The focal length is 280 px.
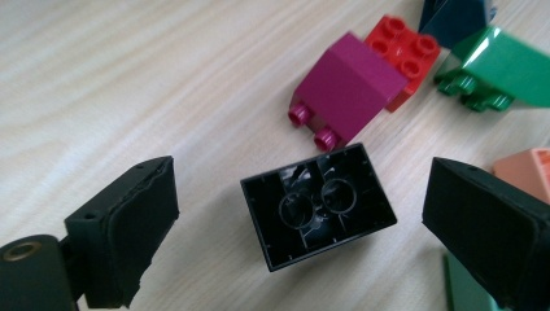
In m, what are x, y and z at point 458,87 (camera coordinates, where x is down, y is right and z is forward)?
(-0.031, 0.083, 0.126)

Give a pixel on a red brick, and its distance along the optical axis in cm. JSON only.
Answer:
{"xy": [405, 53], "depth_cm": 12.8}

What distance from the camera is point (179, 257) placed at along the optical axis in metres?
0.11

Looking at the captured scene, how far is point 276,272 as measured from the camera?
0.11 m

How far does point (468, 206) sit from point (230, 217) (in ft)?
0.27

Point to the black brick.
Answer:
(318, 206)

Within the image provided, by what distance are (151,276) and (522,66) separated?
0.17m

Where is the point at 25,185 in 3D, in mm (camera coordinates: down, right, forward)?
(12, -101, 113)

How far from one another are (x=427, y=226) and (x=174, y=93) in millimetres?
118

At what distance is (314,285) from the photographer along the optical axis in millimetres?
112

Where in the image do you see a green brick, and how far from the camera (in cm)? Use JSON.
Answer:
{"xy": [501, 68], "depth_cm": 11.6}

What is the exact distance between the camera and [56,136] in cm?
12.1

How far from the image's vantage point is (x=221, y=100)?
133 mm

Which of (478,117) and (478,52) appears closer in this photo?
(478,52)

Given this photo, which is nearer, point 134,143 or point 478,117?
point 134,143

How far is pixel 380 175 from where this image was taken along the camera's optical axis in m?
0.13

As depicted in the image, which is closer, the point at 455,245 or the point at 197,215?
the point at 455,245

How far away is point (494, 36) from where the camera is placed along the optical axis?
0.12 metres

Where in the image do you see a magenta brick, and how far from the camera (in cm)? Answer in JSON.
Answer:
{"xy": [350, 87], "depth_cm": 11.0}

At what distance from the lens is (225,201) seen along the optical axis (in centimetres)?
11.9

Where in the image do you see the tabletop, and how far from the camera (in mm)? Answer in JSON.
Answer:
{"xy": [131, 78], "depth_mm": 133}

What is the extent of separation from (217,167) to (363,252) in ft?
0.23
